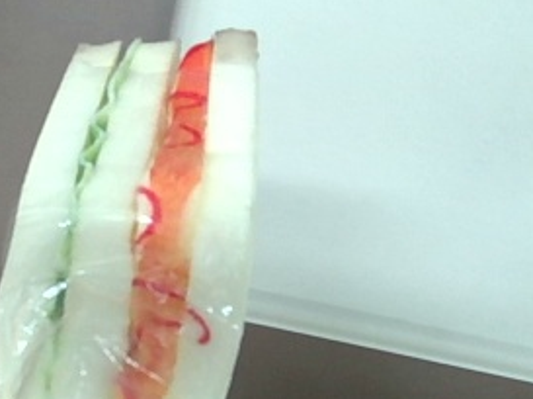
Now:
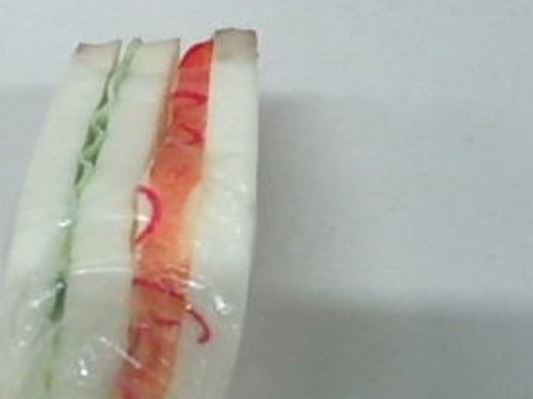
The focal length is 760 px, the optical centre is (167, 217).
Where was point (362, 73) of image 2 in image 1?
out of view
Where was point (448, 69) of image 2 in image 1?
out of view
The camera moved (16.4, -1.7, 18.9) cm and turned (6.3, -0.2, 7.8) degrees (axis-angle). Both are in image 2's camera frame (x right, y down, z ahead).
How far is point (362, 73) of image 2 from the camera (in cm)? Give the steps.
Match in image 1: out of view, so can't triangulate
Depth by eye ≈ 24.1 cm
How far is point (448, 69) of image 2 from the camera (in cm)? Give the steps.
Match in image 1: out of view, so can't triangulate
Depth by eye ≈ 23.9 cm
